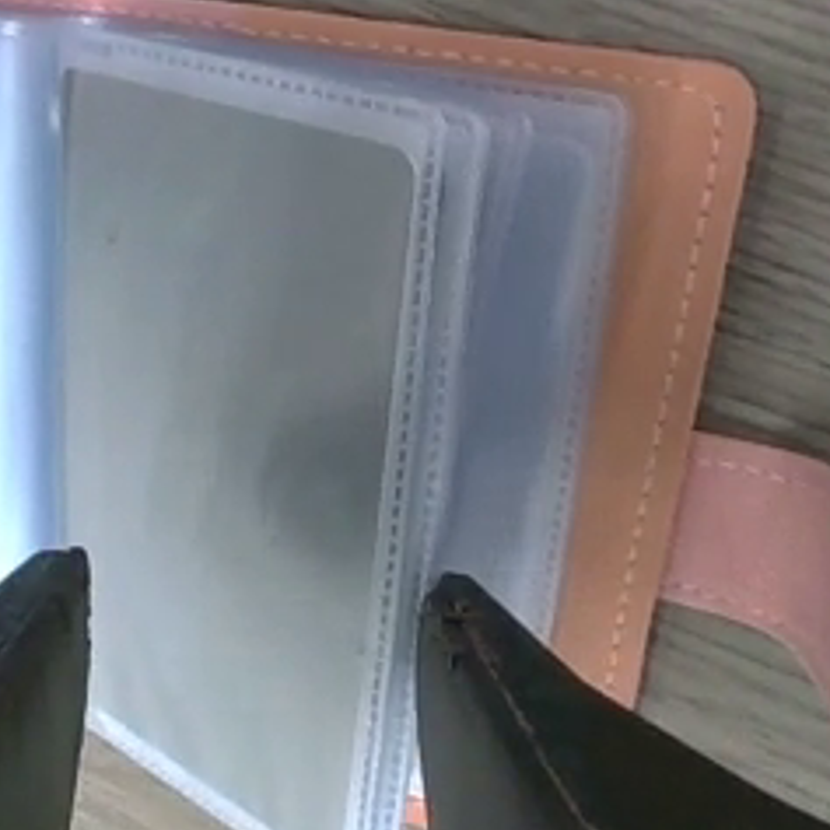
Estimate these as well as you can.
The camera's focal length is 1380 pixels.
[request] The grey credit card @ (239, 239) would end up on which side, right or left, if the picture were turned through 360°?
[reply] left
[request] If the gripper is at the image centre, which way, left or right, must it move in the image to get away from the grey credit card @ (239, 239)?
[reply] right
